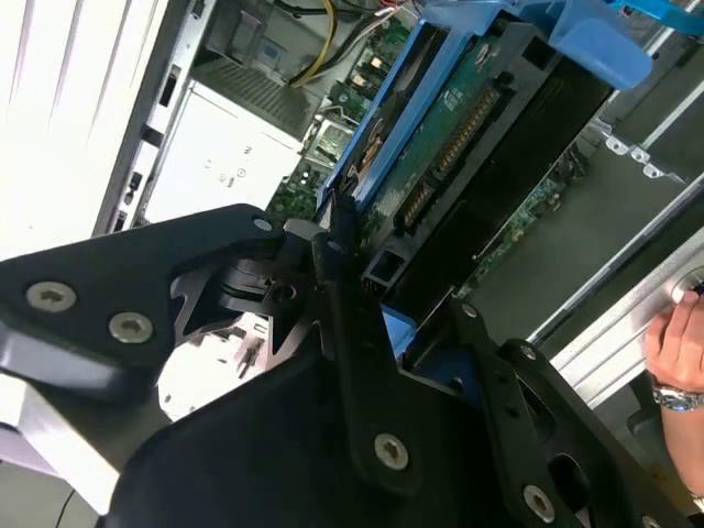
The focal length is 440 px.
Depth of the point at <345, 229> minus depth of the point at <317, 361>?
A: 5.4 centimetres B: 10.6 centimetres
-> A
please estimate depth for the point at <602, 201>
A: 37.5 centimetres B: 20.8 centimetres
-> A
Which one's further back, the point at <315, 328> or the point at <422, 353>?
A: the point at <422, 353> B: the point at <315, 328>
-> A
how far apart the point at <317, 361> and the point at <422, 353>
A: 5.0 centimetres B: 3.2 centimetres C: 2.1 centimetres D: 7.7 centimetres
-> A
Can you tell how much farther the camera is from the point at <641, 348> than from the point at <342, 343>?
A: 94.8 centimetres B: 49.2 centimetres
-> B
